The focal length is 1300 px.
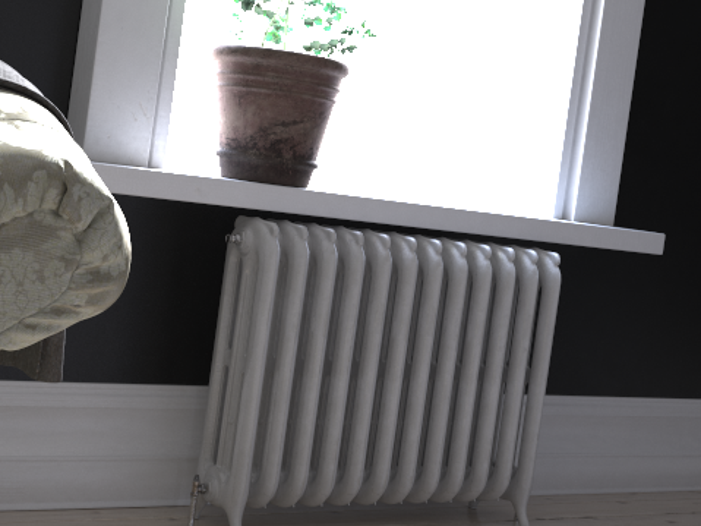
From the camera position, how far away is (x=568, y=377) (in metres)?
4.40

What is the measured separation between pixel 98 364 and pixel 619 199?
6.30ft

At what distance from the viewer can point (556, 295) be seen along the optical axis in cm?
379

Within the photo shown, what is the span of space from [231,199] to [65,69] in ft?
1.79

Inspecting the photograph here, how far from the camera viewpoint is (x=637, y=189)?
446cm

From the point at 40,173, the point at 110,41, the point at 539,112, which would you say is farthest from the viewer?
the point at 539,112

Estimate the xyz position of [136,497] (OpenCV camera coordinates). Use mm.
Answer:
(-576, 629, 3517)

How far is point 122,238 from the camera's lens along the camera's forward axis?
162 centimetres

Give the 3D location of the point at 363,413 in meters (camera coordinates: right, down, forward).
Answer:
(0.03, 0.40, 3.47)

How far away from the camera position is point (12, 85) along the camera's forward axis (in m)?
1.86

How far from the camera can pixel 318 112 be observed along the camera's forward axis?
132 inches

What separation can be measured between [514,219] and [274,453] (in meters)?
1.02

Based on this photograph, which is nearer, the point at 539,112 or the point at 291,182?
the point at 291,182

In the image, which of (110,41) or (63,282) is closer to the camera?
(63,282)

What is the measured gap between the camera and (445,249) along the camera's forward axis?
364cm

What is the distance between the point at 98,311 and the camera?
1.63m

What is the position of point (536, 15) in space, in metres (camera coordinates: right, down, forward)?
(0.63, -0.84, 4.38)

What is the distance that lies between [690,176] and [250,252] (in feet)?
6.42

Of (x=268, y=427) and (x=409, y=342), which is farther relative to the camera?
(x=409, y=342)

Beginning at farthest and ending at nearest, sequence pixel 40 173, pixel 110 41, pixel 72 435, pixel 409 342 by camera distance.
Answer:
pixel 409 342 > pixel 72 435 > pixel 110 41 > pixel 40 173

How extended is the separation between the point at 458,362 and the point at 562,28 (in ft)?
3.84

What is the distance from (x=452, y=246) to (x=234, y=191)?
0.70m

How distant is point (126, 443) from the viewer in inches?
138
